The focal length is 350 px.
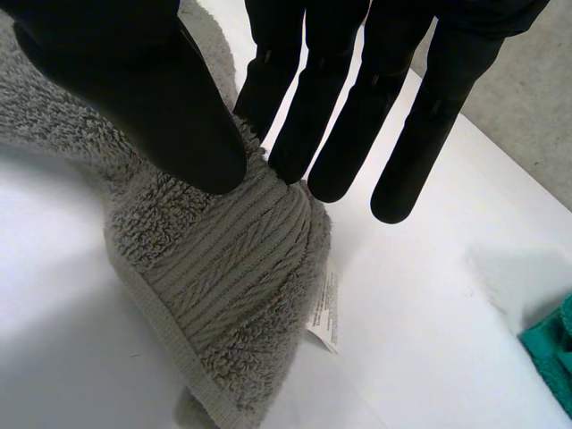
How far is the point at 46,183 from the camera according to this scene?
15.8 centimetres

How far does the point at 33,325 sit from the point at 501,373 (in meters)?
0.26

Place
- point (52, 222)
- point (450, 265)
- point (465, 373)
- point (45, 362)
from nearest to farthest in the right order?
point (45, 362)
point (52, 222)
point (465, 373)
point (450, 265)

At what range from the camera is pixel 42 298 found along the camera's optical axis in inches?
5.12

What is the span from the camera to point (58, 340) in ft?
0.41

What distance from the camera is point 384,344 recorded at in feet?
0.64

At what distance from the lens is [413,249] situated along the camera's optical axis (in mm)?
263

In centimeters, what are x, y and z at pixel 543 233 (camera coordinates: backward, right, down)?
(-41.9, 31.4, 2.7)

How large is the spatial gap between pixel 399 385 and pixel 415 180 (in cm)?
11.8

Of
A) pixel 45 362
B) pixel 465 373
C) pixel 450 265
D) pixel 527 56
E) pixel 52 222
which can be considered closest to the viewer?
pixel 45 362

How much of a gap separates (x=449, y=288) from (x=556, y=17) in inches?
18.33

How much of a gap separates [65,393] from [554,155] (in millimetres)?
656

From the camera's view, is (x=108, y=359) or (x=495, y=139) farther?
(x=495, y=139)

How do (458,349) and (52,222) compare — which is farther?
(458,349)

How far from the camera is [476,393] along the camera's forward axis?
8.09 inches

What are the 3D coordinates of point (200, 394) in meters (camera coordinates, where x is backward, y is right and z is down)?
(-0.125, -0.029, 0.066)

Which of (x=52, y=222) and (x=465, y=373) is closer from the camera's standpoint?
(x=52, y=222)

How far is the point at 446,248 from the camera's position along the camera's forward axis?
0.29 metres

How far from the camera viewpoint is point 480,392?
0.21 meters

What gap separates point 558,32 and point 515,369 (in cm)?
48.5

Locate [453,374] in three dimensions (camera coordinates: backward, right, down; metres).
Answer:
(-0.205, 0.100, 0.096)

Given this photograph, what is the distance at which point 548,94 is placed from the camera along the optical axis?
1.675 ft

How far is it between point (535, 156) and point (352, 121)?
559 millimetres
